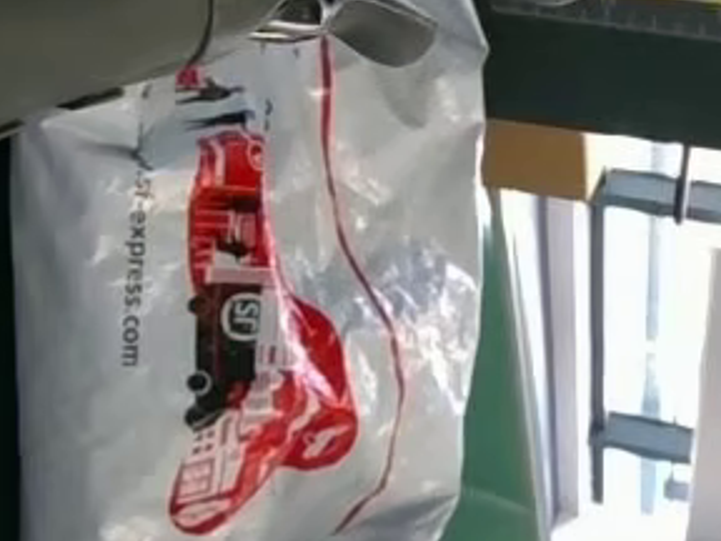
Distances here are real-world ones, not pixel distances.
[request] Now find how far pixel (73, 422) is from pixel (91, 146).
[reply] approx. 7.8 cm
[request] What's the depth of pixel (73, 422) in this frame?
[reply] approx. 32.4 cm
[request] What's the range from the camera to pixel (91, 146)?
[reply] approx. 30.7 cm
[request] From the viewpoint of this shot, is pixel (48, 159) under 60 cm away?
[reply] yes
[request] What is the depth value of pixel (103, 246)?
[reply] approx. 31.3 cm
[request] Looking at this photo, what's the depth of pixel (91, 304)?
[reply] approx. 31.5 cm
